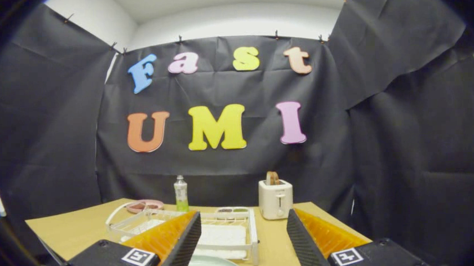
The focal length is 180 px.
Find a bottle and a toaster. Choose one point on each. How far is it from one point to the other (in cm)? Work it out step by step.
Bottle: pixel (181, 194), depth ~ 72.7 cm
Toaster: pixel (274, 199), depth ~ 66.2 cm
Gap in the image plane ~ 40.1 cm
Depth gap = 72.7 - 66.2 = 6.5 cm
Total distance = sqrt(gap in the image plane**2 + depth gap**2) = sqrt(40.1**2 + 6.5**2) = 40.6 cm
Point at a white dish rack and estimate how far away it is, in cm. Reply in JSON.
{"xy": [225, 233], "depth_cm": 51.9}
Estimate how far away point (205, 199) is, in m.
0.974
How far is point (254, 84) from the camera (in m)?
1.140
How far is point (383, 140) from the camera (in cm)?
70.9
